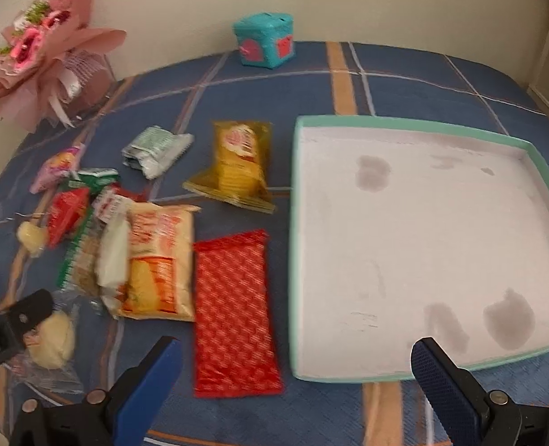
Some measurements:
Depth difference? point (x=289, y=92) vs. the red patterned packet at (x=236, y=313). 162mm
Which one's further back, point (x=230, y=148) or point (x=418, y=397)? point (x=230, y=148)
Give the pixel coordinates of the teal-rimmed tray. (x=424, y=127)
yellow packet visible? yep
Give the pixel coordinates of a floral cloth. not visible
